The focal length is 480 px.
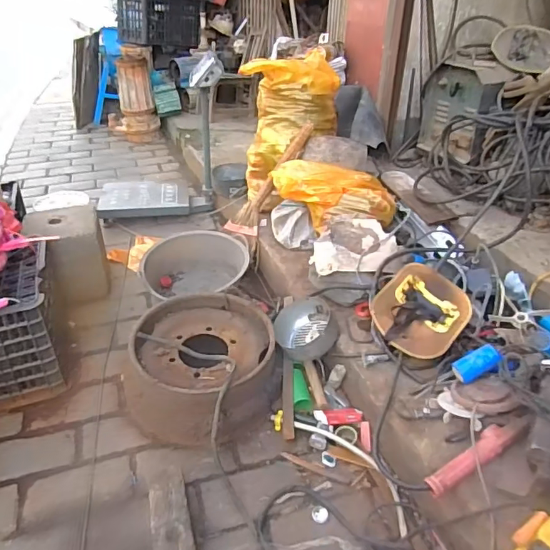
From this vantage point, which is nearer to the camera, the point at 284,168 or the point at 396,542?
the point at 396,542

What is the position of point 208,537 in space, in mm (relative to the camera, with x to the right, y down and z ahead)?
(-144, 548, 1062)

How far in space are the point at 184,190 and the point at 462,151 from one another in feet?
4.203

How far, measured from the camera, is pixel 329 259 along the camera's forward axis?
1.451 m

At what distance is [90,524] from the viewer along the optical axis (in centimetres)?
109.3

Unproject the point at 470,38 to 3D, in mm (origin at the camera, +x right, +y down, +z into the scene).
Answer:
(816, -993, 1993)

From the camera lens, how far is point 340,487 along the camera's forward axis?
1.188 metres

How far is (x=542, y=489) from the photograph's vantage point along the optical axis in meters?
0.944

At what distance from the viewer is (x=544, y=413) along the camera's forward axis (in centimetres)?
98.5

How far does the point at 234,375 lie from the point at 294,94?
44.04 inches

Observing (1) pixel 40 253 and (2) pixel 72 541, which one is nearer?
(2) pixel 72 541

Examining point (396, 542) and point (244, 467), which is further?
point (244, 467)

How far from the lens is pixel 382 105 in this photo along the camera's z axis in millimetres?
1934

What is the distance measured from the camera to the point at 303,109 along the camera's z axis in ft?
5.955

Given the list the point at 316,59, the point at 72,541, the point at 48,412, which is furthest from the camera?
the point at 316,59

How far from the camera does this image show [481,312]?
49.28 inches

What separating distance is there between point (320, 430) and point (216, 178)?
1.319 meters

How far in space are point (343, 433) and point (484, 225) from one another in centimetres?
80.8

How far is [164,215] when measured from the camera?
2275mm

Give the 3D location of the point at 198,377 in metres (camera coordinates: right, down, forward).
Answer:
(-0.207, 0.270, 1.303)

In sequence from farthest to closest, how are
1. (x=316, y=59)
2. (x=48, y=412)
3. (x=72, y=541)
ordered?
(x=316, y=59), (x=48, y=412), (x=72, y=541)

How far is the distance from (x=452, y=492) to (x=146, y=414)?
0.746 metres

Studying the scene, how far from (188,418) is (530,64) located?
5.511 ft
